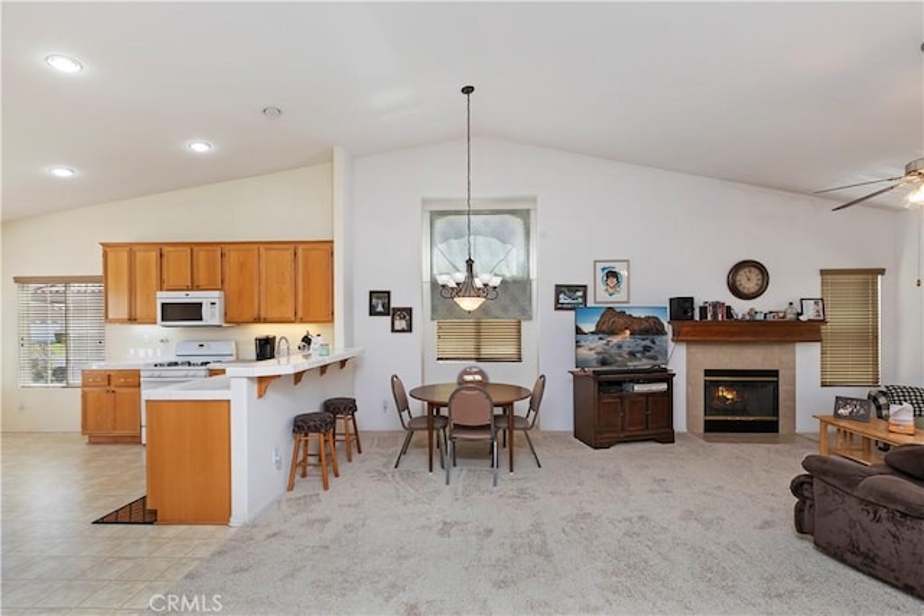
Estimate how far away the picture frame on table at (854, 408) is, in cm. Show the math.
Edge pixels: (833, 406), (871, 410)
True size ≈ 33.7 cm
Size in the image = sqrt((871 - 833)^2 + (410 - 406)^2) = 38 px
Focal length ≈ 450 px
Distance = focal length * true size / size in the image = 450 * 33.7 / 38 = 399.1 cm
